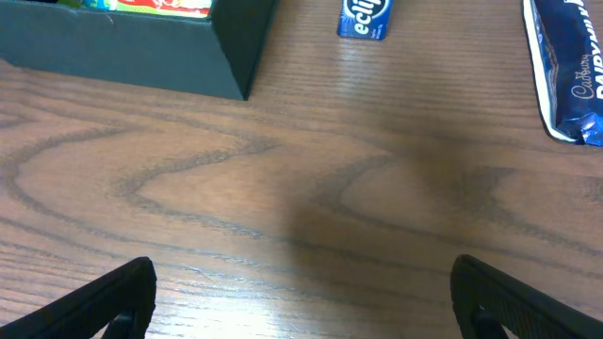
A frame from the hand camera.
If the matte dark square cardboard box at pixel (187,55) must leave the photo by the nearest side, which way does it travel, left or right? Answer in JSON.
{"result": "left"}

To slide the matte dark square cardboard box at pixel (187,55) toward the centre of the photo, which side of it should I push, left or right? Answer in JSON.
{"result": "left"}

